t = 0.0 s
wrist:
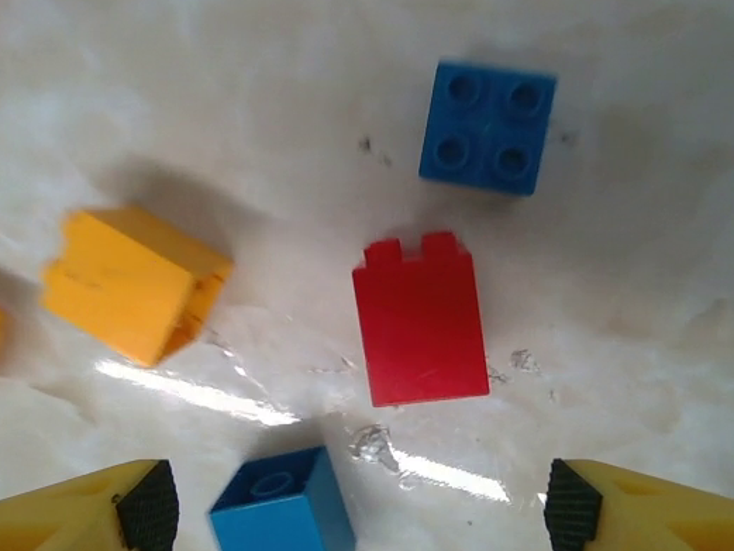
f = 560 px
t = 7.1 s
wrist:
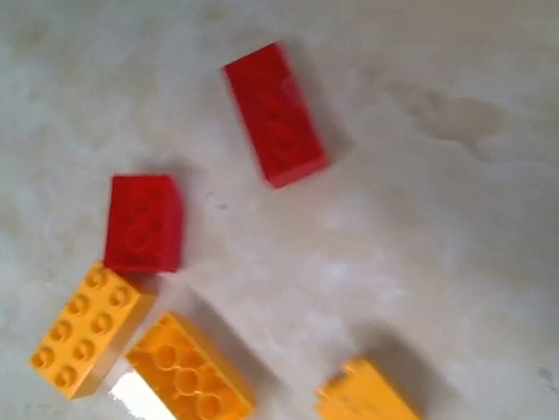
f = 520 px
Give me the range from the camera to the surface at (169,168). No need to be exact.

~0.29 meters.

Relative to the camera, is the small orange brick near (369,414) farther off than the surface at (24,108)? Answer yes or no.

No.

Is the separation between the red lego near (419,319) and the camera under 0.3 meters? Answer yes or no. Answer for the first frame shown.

Yes.

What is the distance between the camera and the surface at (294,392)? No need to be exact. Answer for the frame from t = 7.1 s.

~0.25 meters.

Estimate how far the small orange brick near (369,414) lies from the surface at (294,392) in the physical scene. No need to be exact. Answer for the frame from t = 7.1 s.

~0.05 meters.

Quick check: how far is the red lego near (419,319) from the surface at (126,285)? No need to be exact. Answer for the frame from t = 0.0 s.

~0.08 meters.

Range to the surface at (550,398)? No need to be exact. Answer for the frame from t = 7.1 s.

~0.22 meters.

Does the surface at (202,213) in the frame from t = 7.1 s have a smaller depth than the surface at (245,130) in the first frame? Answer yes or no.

No.

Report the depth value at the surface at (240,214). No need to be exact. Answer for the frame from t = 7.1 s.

~0.27 meters.

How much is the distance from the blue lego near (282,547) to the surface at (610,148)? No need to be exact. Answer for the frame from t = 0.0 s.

~0.15 meters.

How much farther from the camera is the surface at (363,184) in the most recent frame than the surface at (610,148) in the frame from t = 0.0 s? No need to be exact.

0.10 meters.

